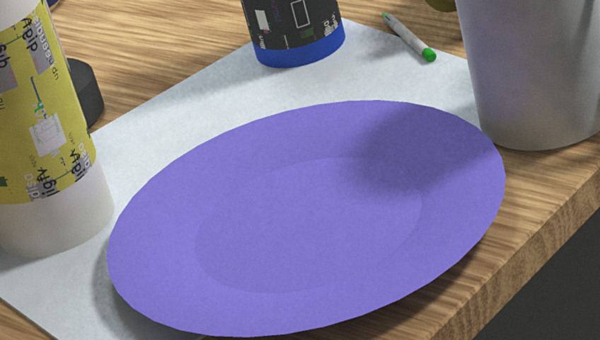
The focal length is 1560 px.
> How far is the pen at column 410, row 37 to the plate at column 306, row 218 (cm)? Roughly is fine. Leave out the unit.
21
> Which of the plate at column 306, row 218 and the pen at column 410, row 37 is at the front, depth-wise?
plate
> I need to know if the point at column 504, row 85 is closer than 40 cm to the camera.
Nope
> How far off is the point at column 521, row 142 from whoever took this picture (cm)? Roughly is fine. Leave out the unit.
93
